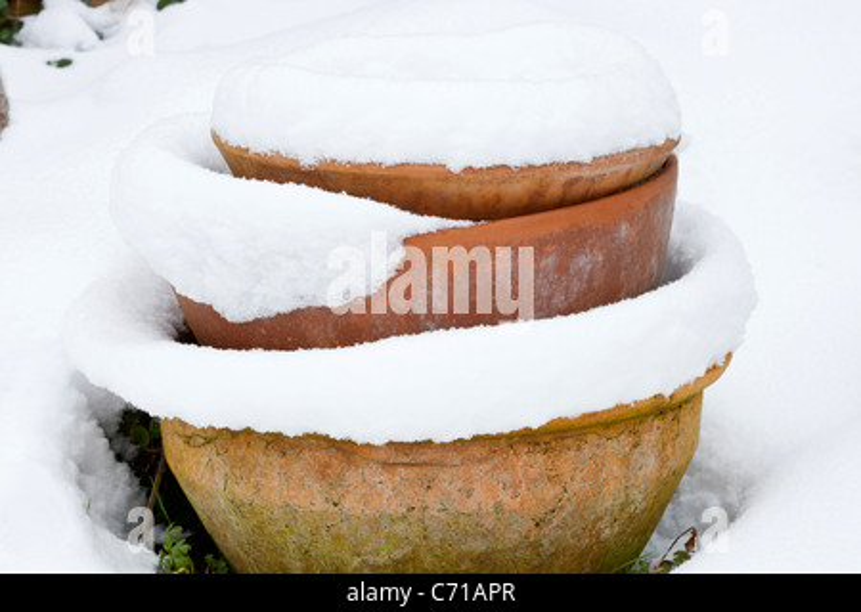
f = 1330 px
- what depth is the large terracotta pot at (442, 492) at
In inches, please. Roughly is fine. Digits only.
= 32
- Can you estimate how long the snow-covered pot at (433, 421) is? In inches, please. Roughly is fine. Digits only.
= 14
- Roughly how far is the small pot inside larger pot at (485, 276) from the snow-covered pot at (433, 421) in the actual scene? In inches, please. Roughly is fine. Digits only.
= 4
